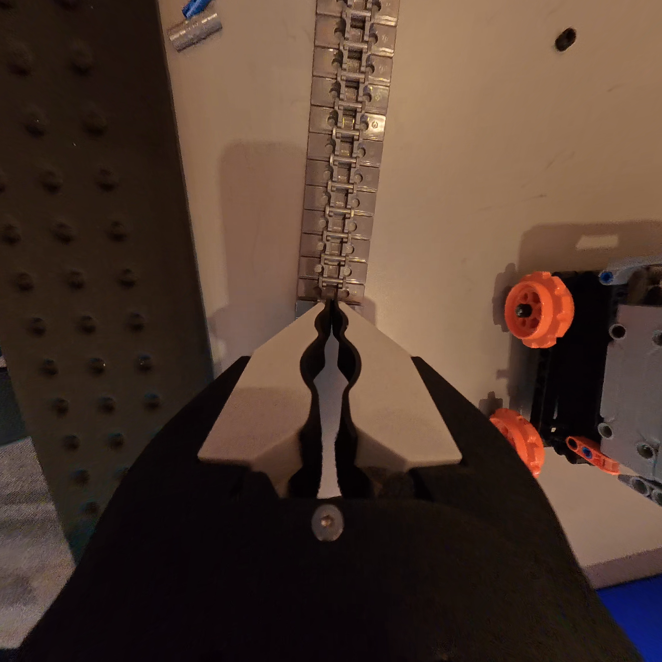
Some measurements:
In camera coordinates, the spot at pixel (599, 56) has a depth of 141 mm.
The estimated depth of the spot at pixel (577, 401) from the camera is 150 mm.
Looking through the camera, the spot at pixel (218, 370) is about 168 mm away.
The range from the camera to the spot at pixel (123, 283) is 134 mm.
